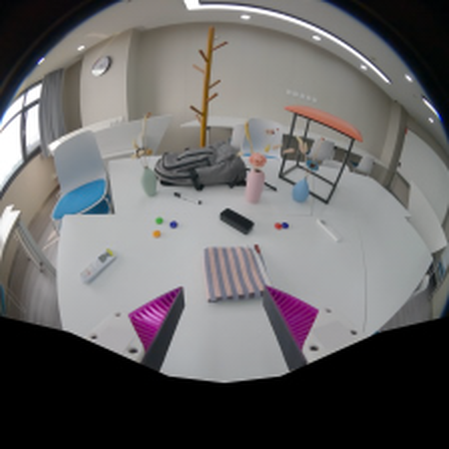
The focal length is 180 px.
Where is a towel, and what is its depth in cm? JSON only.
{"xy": [235, 271], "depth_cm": 50.6}
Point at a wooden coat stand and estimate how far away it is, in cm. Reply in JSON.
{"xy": [207, 83], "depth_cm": 93.3}
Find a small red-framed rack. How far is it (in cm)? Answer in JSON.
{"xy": [311, 115], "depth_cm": 62.8}
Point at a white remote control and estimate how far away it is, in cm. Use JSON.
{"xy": [105, 259], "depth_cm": 47.7}
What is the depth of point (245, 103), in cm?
224.9
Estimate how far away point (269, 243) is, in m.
0.625
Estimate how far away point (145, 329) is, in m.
0.087
